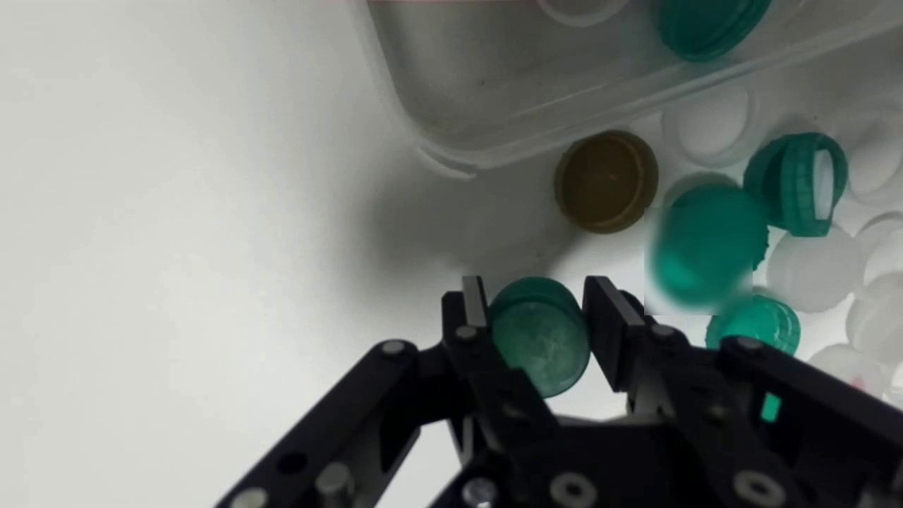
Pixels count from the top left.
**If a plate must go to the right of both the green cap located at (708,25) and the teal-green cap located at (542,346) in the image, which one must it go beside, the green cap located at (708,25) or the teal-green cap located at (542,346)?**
the green cap

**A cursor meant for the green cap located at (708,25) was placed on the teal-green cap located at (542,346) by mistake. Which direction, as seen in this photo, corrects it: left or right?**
right

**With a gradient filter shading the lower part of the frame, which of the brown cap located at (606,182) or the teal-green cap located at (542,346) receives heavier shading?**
the teal-green cap

